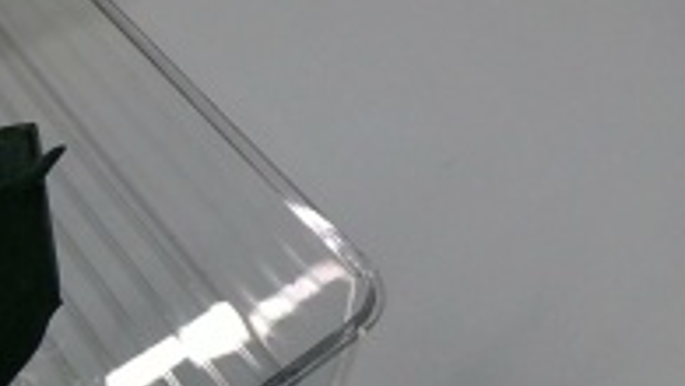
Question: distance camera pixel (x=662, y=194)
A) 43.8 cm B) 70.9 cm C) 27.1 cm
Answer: C)

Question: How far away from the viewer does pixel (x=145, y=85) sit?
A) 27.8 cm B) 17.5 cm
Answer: A)

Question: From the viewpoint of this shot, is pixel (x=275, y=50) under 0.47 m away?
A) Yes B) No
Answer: A)

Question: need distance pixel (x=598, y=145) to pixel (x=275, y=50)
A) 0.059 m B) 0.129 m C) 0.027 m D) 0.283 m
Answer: B)

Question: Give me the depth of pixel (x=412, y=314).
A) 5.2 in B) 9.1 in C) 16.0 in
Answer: B)

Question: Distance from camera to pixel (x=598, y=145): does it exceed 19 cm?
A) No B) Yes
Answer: B)

